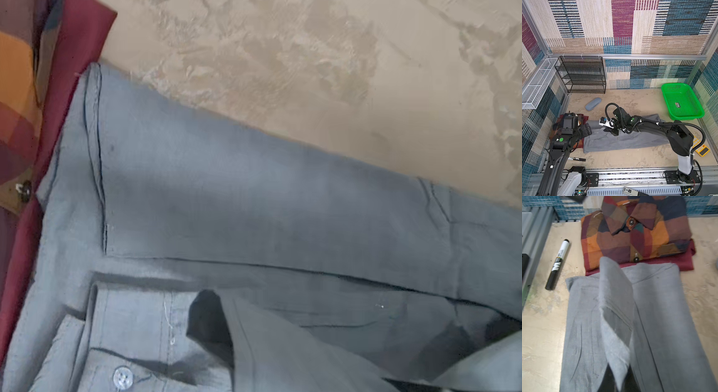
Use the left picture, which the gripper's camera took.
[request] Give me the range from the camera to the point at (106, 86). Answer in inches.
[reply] 10.1 in
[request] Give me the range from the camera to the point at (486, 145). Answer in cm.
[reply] 44.7 cm
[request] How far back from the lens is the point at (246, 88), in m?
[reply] 0.341 m
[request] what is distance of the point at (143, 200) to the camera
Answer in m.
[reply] 0.272 m
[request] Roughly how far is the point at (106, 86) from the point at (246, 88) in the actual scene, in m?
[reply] 0.119 m
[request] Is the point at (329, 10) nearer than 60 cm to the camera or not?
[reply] yes
